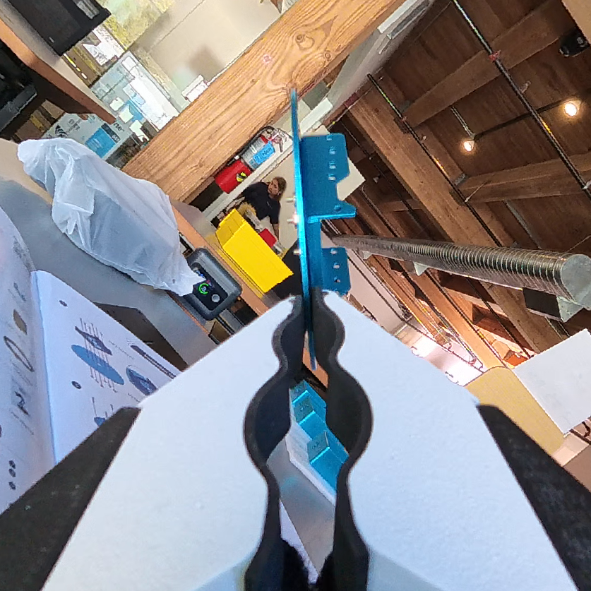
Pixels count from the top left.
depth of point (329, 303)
About 5.0 inches from the camera.
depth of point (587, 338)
About 57.5 inches from the camera.
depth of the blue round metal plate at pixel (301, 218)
About 5.4 inches from the camera.
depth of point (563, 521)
About 2.8 inches from the camera.
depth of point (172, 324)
About 21.7 inches from the camera.
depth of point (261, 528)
About 2.8 inches from the camera.
